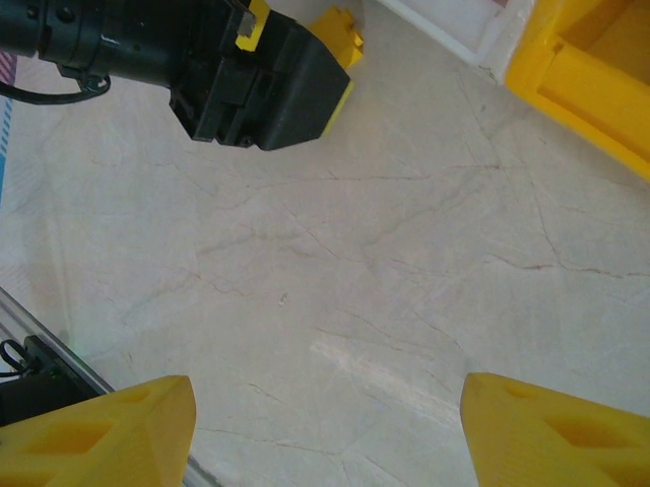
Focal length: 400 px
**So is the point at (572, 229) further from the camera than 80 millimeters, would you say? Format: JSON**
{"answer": true}

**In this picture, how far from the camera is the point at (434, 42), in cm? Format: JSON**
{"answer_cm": 22.1}

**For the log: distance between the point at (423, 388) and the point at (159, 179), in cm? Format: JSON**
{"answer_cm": 27.9}

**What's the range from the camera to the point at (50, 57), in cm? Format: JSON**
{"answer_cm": 15.4}

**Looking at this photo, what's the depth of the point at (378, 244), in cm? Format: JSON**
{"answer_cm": 24.0}

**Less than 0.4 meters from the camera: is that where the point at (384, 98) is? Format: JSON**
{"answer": true}

